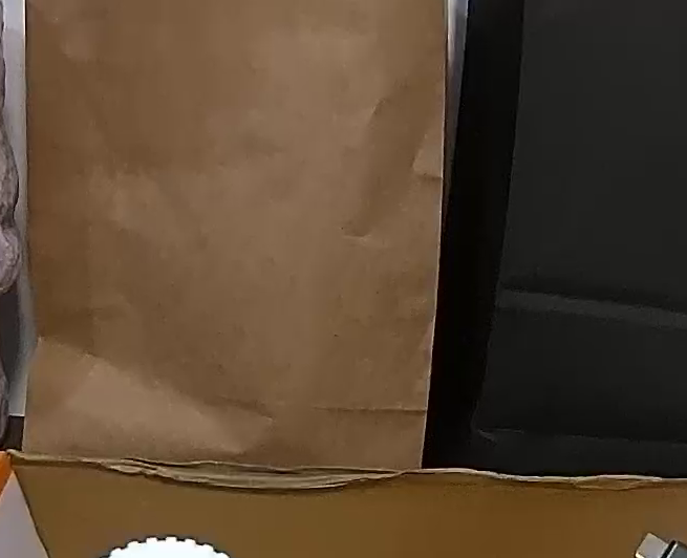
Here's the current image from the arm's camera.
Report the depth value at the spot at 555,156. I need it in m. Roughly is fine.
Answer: 0.33
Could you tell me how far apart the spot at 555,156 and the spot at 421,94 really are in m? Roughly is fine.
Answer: 0.08
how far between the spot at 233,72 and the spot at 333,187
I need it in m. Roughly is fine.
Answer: 0.07
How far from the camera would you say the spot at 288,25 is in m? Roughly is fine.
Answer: 0.36
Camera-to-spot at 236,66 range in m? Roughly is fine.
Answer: 0.36
